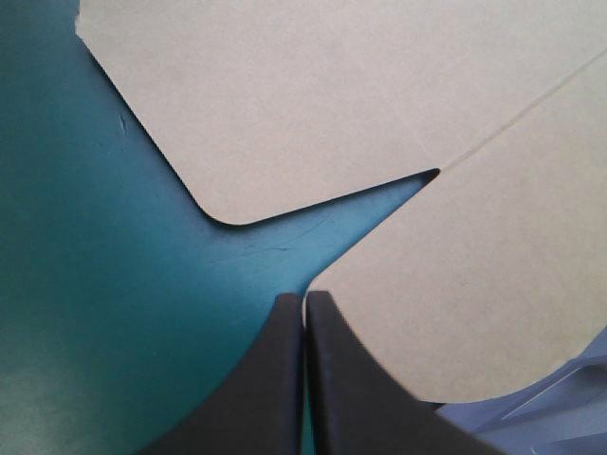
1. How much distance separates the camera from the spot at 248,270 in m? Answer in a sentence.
In camera coordinates, the spot at 248,270 has a depth of 0.198 metres.
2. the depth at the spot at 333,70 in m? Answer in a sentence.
The distance between the lens and the spot at 333,70 is 0.223 metres.
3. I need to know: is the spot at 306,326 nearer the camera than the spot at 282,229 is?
Yes
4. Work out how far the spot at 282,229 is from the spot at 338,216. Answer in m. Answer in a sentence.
Going straight from the spot at 282,229 to the spot at 338,216 covers 0.026 metres.
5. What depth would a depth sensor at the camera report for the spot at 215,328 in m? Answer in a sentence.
From the look of it, the spot at 215,328 is 0.191 metres from the camera.
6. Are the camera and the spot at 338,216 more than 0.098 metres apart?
Yes
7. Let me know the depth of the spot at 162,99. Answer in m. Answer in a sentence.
From the lens, the spot at 162,99 is about 0.208 metres away.
